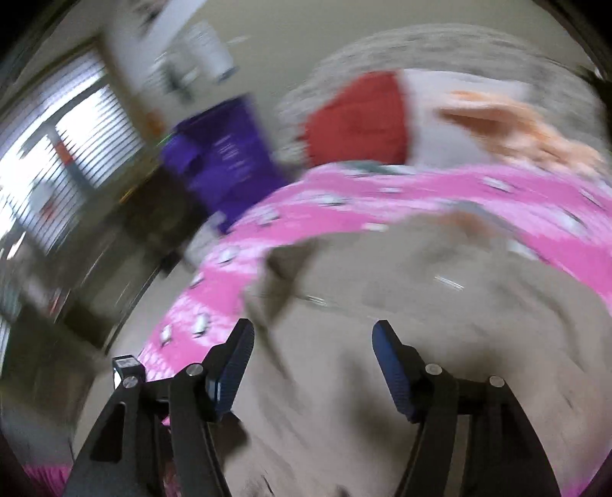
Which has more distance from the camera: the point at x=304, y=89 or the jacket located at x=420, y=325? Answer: point at x=304, y=89
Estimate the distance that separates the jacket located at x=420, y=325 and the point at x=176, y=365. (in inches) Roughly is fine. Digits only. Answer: 15
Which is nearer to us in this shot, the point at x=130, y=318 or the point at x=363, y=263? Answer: point at x=363, y=263
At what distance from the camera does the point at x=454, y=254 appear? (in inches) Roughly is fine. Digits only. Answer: 8
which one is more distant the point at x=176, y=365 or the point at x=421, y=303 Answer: point at x=176, y=365
